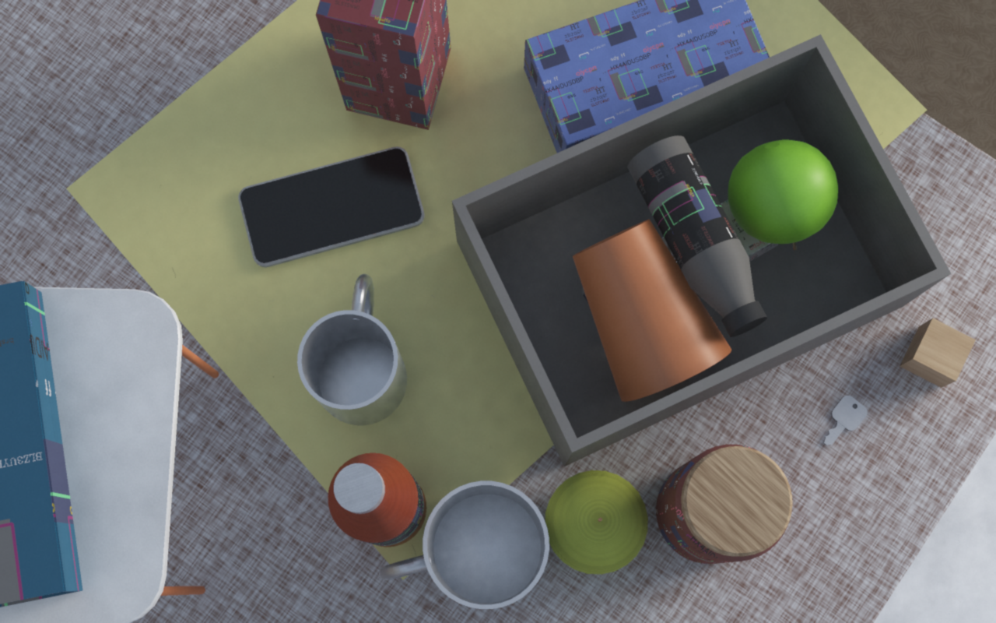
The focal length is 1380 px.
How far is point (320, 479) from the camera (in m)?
1.075
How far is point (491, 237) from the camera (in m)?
1.109
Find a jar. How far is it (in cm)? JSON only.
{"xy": [724, 505], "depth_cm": 92.7}
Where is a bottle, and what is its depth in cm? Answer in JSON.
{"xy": [698, 231], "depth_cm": 98.7}
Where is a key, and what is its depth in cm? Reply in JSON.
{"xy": [845, 417], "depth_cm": 108.1}
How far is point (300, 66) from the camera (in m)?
1.140
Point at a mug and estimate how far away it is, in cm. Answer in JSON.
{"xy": [481, 546], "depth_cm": 106.1}
